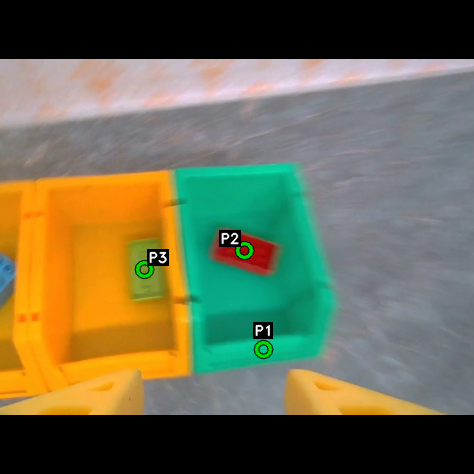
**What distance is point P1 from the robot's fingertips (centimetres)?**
21.0cm

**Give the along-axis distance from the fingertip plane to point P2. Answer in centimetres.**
24.8cm

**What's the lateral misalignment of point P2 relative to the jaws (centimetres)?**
Right 3.2cm

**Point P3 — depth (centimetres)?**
34.1cm

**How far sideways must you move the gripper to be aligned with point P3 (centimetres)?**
Left 7.2cm

